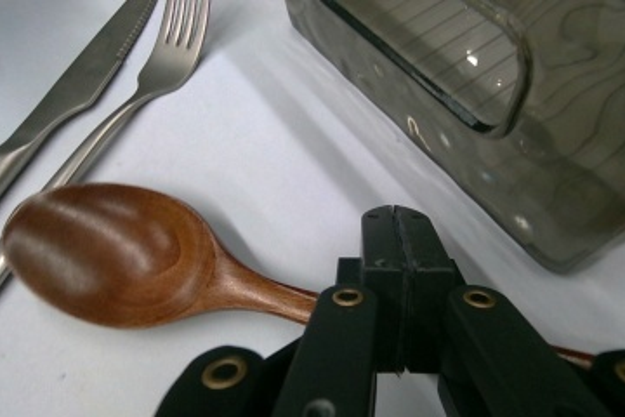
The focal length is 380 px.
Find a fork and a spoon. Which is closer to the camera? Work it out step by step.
Fork: at (165, 72), depth ~ 15.7 cm
Spoon: at (115, 251), depth ~ 10.7 cm
Depths: 10.7 < 15.7
Answer: spoon
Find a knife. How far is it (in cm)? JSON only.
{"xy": [73, 92], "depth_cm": 15.6}
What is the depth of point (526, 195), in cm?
9.3
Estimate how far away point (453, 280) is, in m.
0.071
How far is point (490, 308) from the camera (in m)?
0.064
